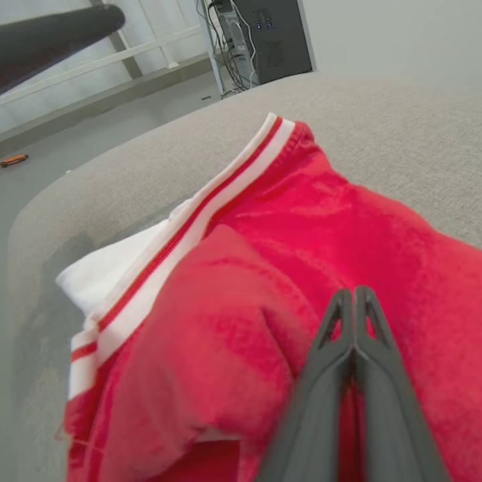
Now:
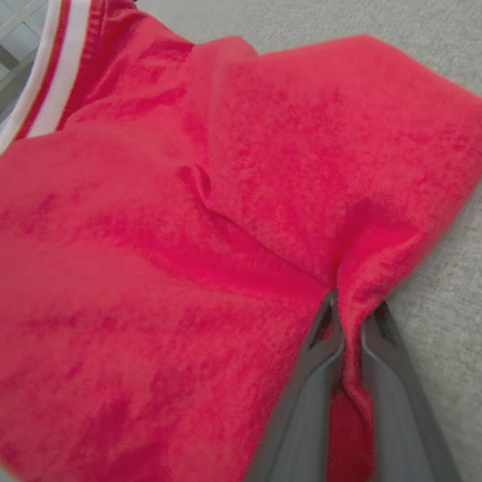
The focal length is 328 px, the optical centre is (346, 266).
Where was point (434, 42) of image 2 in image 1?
out of view
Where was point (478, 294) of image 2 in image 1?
out of view
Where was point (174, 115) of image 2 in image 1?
[312, 245]
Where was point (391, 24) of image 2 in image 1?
out of view
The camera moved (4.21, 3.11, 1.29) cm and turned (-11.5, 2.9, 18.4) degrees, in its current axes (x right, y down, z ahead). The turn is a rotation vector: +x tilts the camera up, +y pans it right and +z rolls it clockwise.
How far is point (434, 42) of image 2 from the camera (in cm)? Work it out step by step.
In image 1: out of view, so can't triangulate
Depth ≈ 13.5 cm
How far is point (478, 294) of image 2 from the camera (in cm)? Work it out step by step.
In image 1: out of view, so can't triangulate
Depth ≈ 8.5 cm
